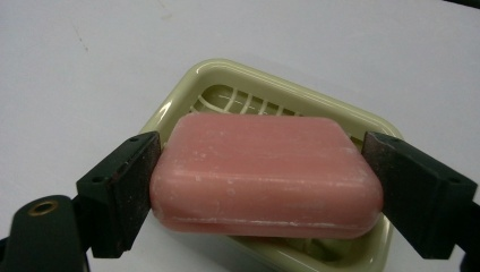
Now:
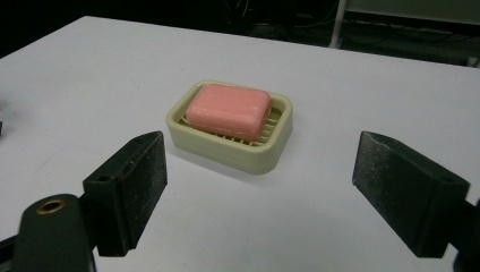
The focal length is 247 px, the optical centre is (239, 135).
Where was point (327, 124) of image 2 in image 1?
hidden
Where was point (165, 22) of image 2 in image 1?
out of view
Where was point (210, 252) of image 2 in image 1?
out of view
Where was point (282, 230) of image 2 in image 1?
out of view
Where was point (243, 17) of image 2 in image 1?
out of view
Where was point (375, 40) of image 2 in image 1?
out of view
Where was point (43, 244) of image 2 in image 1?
on the gripper
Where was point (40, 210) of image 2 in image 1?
on the gripper
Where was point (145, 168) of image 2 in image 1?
on the gripper
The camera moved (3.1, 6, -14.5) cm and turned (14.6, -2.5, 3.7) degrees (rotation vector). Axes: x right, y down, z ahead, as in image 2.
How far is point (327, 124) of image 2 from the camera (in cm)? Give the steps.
Match in image 1: hidden, so can't triangulate
Depth ≈ 27.4 cm
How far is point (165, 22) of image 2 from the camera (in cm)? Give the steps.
Match in image 1: out of view, so can't triangulate
Depth ≈ 146.4 cm
